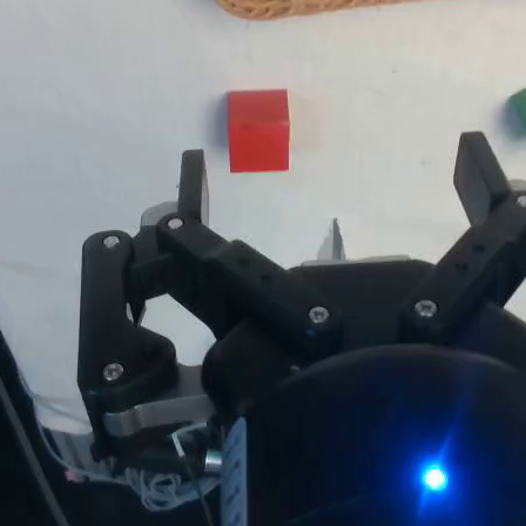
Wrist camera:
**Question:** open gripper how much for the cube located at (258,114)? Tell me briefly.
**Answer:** 4.9 centimetres

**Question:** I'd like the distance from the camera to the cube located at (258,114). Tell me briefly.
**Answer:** Around 57.7 centimetres.

